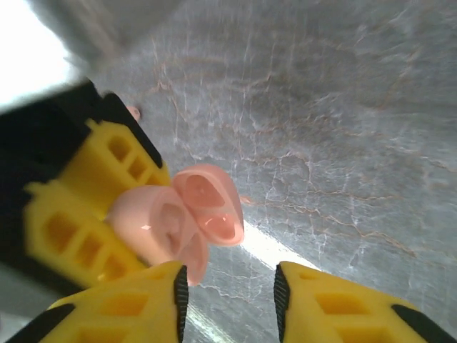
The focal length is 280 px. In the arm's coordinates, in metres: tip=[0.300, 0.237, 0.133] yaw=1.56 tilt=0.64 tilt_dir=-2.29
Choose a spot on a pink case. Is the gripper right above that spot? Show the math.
Pink case: at (166, 223)
Where the gripper would land: (314, 210)
Error right in the image ≈ -0.022 m
Error up in the image ≈ 0.016 m, ignoring height (the point only appears below the landing spot because of the viewpoint)
Image right, in the arm's axes = (cos(yaw), sin(yaw)) = (cos(1.56), sin(1.56)) = (0.011, 1.000)
Image up, in the arm's axes = (-sin(yaw), cos(yaw)) = (-1.000, 0.011)
Move = error right · image right + error up · image up = -0.022 · (0.011, 1.000) + 0.016 · (-1.000, 0.011) = (-0.016, -0.022) m
Target = tip + move = (0.300, 0.237) + (-0.016, -0.022) = (0.284, 0.215) m
Distance to move = √((-0.016)² + (-0.022)²) = 0.027 m
Lined up (within 0.02 m)? 0.027 ≥ 0.02, so no
